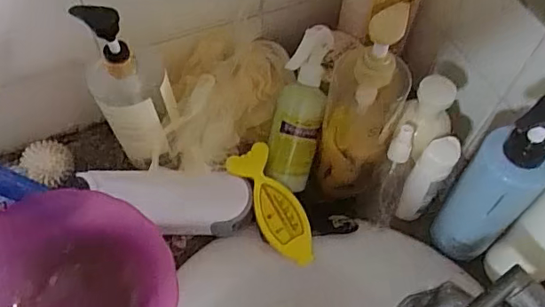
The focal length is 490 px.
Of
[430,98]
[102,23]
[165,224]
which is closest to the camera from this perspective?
[102,23]

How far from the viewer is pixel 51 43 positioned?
0.515 metres

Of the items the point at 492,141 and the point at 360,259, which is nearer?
the point at 492,141

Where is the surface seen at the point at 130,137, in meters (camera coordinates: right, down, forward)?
(-0.156, -0.017, 0.546)

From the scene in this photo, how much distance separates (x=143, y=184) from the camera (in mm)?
565

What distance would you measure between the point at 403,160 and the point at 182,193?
0.244m

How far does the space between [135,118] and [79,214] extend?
0.387 ft

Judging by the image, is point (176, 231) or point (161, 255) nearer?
point (161, 255)

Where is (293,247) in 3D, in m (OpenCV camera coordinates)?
(0.023, 0.105, 0.556)

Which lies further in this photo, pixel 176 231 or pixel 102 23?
pixel 176 231

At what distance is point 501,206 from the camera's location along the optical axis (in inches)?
18.14

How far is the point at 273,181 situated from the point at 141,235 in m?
0.156

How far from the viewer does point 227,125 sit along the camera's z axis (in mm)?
546

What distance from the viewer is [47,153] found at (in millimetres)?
579

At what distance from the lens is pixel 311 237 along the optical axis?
0.562 metres

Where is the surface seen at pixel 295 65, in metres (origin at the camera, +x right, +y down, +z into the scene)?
(0.024, -0.093, 0.519)

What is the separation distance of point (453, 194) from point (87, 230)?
390 millimetres

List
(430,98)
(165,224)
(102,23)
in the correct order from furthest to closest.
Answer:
(165,224) → (430,98) → (102,23)

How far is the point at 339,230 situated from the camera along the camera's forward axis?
0.571m

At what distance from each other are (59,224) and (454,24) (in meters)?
0.496

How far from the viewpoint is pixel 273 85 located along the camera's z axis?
1.932ft

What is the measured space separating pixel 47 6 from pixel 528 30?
0.468m

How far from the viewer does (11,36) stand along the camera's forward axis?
0.501 metres
